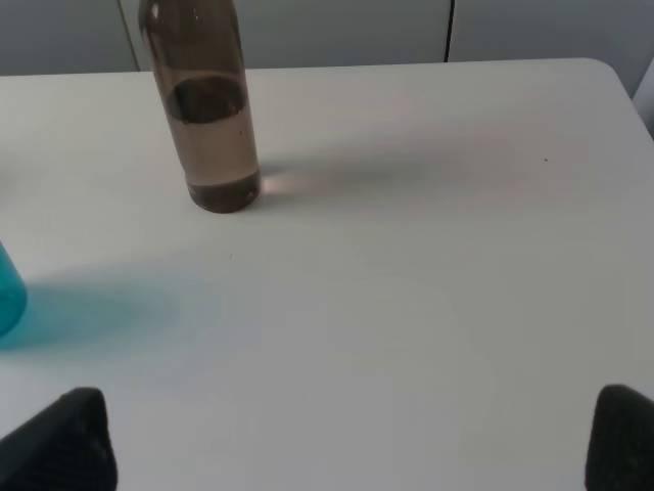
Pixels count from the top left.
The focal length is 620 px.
Q: Report the point-to-point distance between the spot at column 49, row 284 and the spot at column 214, row 52. (Unit: m) Roughly is fine. Answer in a sentence.
A: As the crow flies, the spot at column 49, row 284 to the spot at column 214, row 52 is 0.21 m.
Q: How much distance separates the camera from the spot at column 168, row 435, in m? Roughly is fine. Answer in a sentence.
A: From where the picture was taken, the spot at column 168, row 435 is about 0.39 m away.
Q: How far away from the viewer does the spot at column 276, row 107 sit, in m? Roughly is fine. Answer in a sentence.
A: The z-distance from the camera to the spot at column 276, row 107 is 0.61 m.
Q: Between the spot at column 493, row 186 and the spot at column 214, row 52, which is at greater depth? Answer in a sentence.
A: Of the spot at column 493, row 186 and the spot at column 214, row 52, the one with the larger depth is the spot at column 493, row 186.
Q: How far is the spot at column 49, row 284 from me, looking through this camera, in m? Roughly is fine. Answer in a sentence.
A: The range from the camera to the spot at column 49, row 284 is 0.47 m.
Q: is the camera less than 0.27 m away from the spot at column 554, row 151
Return a boolean.
A: false
Q: How far apart, point to point, are the spot at column 493, row 186 and the spot at column 276, row 107, in m? Roughly is fine. Answer in a sentence.
A: The real-world distance between the spot at column 493, row 186 and the spot at column 276, row 107 is approximately 0.22 m.
Q: is the spot at column 104, row 146 closer than 0.3 m to the camera
Return a boolean.
A: false
